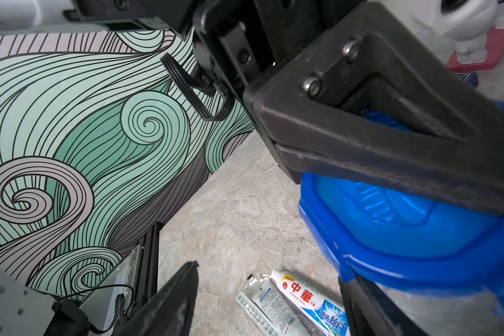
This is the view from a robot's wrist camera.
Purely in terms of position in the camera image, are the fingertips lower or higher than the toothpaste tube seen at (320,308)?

Higher.

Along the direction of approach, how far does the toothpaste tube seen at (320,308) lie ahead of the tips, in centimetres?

4.4 cm.

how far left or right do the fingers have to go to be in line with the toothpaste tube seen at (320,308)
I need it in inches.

Right 2.0 in.

